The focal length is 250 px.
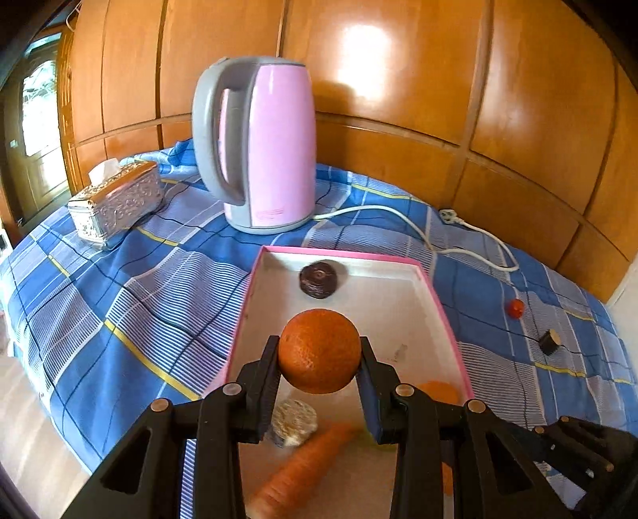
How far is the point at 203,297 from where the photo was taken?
237 mm

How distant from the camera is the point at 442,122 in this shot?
13.55 inches

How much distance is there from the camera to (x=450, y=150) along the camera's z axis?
0.375 meters

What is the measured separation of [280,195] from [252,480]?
30.4 centimetres

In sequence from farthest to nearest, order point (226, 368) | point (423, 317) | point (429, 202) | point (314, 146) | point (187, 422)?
point (429, 202) > point (314, 146) > point (423, 317) > point (226, 368) > point (187, 422)

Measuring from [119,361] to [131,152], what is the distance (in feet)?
2.519

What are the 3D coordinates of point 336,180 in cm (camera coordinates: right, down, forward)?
(3.9, -19.2, 45.5)

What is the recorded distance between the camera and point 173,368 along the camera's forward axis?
0.558 ft

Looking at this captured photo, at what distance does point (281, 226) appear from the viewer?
0.329m

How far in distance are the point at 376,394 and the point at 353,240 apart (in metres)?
0.265

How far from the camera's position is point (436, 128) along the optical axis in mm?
356

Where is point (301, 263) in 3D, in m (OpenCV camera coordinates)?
(-0.017, -0.016, 0.273)

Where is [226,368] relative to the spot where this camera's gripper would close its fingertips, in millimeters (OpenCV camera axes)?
(-63, 28, 24)

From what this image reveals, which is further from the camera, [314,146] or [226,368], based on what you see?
[314,146]

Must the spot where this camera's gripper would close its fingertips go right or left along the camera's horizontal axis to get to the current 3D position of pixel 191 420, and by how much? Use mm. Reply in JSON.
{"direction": "left", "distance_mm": 41}

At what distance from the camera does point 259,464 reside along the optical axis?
128 mm

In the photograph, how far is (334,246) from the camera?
0.314 metres

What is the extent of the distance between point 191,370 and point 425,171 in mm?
492

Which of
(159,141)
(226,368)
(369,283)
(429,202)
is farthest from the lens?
(159,141)

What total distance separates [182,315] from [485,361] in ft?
1.058

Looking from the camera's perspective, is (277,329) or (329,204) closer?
(277,329)

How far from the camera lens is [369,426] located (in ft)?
0.237

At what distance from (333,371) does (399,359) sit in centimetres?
13.9

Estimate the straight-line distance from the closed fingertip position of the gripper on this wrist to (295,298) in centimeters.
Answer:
12.1

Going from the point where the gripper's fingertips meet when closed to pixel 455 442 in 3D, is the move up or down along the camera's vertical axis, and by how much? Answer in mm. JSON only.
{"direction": "down", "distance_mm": 21}

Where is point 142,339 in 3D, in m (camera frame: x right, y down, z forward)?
(-0.165, 0.058, 0.184)
